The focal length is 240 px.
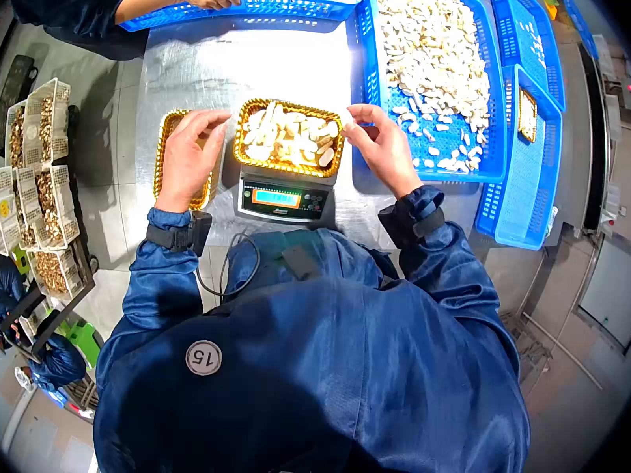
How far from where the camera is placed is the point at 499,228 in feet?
1.859

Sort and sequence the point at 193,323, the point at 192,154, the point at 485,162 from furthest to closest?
the point at 485,162, the point at 192,154, the point at 193,323

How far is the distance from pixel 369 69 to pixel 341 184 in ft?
0.965

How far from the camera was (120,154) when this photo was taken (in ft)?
3.338

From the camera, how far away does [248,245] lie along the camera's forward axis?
468 millimetres

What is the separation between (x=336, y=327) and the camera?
0.563 feet

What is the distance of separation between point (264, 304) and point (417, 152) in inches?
21.42

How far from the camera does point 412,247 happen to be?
1.109 ft

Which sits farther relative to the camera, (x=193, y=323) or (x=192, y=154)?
(x=192, y=154)

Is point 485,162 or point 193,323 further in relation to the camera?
point 485,162

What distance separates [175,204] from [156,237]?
0.173 feet

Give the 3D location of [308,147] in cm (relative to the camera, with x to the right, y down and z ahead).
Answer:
(-1.1, -16.2, 42.0)

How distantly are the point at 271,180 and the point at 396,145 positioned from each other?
9.74 inches

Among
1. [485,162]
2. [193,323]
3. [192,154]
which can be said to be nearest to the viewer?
[193,323]

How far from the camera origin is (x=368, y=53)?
1.453 feet

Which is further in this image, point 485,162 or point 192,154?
point 485,162

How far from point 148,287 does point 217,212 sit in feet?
0.971

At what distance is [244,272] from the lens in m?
0.420

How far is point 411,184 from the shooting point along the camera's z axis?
31.4 cm

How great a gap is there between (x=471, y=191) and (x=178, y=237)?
30.24 inches

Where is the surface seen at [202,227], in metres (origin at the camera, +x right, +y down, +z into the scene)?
(-0.171, -0.012, 0.339)

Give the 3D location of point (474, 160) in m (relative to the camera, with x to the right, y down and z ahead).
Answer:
(0.476, -0.219, 0.580)

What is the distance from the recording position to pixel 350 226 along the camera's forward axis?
0.600 metres
